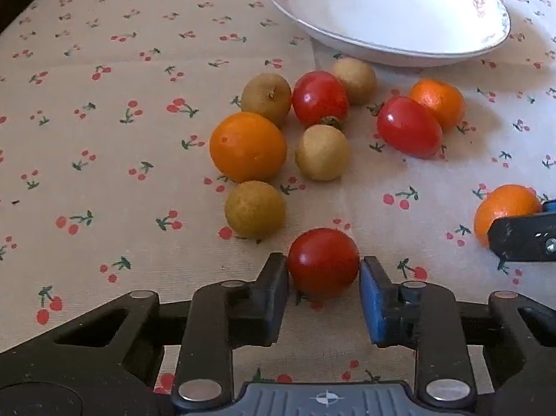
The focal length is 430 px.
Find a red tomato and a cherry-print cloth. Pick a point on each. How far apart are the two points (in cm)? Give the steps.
Red tomato: at (322, 259), depth ≈ 14.5 cm
Cherry-print cloth: at (67, 186), depth ≈ 18.2 cm
Offset across the image ≈ 12.9 cm
Depth offset = 18.2 − 14.5 = 3.7 cm
Distance = √(offset across the image² + depth offset²) = √(12.9² + 3.7²) = 13.4 cm
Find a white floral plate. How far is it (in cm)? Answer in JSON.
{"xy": [391, 5], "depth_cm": 32.1}
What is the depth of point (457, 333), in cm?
7.9
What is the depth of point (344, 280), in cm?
14.9
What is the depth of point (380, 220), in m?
0.197
